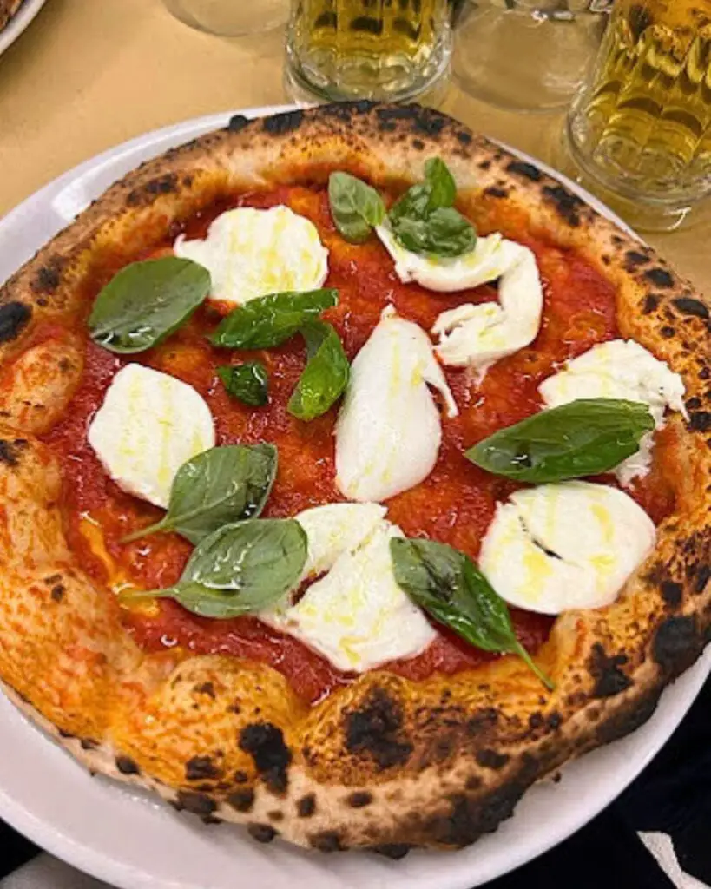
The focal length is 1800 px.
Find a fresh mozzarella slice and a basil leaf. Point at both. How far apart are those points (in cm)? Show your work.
Fresh mozzarella slice: at (389, 414), depth ≈ 75.6 cm
Basil leaf: at (565, 441), depth ≈ 74.0 cm
Offset across the image ≈ 7.3 cm
Depth offset = 75.6 - 74.0 = 1.6 cm
Distance = √(offset across the image² + depth offset²) = √(7.3² + 1.6²) = 7.5 cm
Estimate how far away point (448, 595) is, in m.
0.709
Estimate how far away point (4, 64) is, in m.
0.994
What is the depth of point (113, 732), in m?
0.692
